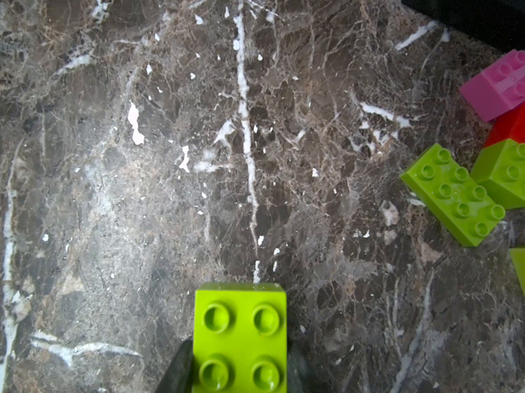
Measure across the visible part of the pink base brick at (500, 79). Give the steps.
True size ≈ 3.1 cm
Endpoints: (490, 65), (518, 105)
Size in pixels = √((518 - 490)² + (105 - 65)²) = 49 px
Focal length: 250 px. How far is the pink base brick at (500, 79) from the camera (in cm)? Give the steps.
Depth = focal length · true size / size in pixels = 250 · 3.1 / 49 = 15.8 cm
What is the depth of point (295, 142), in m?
0.182
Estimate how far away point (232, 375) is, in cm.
7.9
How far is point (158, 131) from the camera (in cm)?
18.2
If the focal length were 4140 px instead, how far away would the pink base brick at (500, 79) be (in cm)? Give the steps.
Depth = focal length · true size / size in pixels = 4140 · 3.1 / 49 = 261.9 cm
